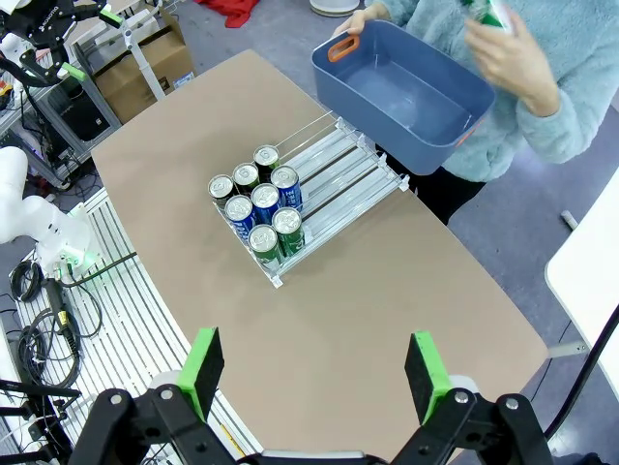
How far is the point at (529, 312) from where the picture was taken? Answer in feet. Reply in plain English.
Depth: 5.0ft.

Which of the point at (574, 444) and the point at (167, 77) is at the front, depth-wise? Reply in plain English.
Looks like the point at (574, 444).

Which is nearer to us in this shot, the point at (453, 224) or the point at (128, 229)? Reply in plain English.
The point at (128, 229) is nearer.

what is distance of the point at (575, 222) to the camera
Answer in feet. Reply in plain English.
It's roughly 5.3ft from the lens.

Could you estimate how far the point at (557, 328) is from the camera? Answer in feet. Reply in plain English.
Somewhere near 4.9ft.

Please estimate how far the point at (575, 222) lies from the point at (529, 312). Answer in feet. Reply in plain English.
2.1ft

